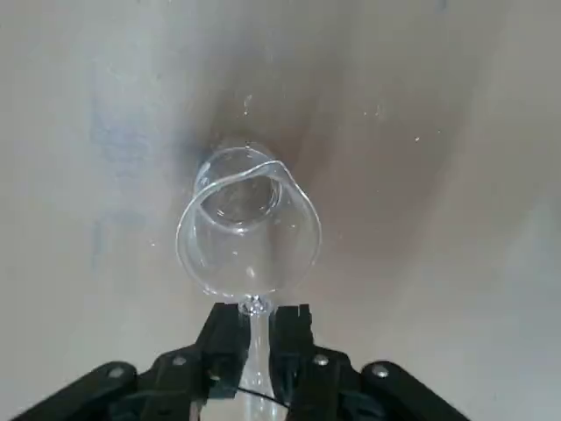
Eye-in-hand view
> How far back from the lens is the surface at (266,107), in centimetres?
25.0 cm.
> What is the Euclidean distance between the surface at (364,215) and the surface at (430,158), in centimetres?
7.5 cm.
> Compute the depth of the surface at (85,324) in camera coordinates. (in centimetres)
28.9 cm.
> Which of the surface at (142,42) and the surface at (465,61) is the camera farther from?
The surface at (465,61).
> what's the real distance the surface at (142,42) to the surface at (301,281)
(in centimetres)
22.6 cm.
